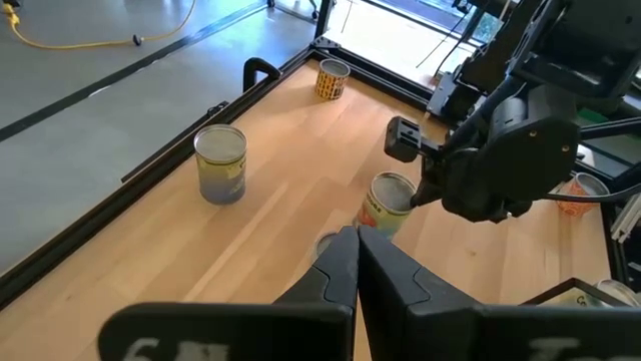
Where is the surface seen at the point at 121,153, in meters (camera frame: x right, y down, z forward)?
(-0.953, -0.140, 1.522)

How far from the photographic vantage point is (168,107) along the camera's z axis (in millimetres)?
1784

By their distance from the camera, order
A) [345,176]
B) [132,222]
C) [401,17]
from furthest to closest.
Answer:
[401,17] → [345,176] → [132,222]

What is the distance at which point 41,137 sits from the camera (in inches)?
58.49

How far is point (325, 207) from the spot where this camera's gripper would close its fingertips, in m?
0.411

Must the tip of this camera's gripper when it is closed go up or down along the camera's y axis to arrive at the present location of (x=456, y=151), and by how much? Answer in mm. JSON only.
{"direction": "up", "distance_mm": 52}

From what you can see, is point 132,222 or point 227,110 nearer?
point 132,222

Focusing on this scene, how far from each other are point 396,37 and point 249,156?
2605 mm

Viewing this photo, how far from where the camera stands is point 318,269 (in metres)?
0.073

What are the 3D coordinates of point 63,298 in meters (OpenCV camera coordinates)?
(-0.293, 0.130, 0.362)

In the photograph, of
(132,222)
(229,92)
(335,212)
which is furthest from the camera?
(229,92)

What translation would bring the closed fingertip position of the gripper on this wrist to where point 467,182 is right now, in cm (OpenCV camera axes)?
(12.9, -2.0, 20.3)

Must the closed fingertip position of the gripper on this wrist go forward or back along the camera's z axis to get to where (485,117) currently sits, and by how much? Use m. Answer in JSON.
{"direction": "forward", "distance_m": 0.198}

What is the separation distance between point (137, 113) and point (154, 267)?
1.587 metres

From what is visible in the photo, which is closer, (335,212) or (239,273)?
(239,273)

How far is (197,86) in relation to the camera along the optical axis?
1.949m

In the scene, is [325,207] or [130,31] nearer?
[325,207]

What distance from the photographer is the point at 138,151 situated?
155.1 cm

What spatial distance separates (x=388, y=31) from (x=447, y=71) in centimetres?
228.0

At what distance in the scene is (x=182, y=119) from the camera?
5.724 feet

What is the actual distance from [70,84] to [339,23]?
76.54 inches

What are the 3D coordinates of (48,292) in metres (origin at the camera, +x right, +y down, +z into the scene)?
(-0.310, 0.123, 0.362)

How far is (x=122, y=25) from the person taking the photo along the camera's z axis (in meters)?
2.175

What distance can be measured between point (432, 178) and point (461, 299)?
334 mm

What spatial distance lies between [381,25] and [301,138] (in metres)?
2.652

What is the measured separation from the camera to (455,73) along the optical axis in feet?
2.429

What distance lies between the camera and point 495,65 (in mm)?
590
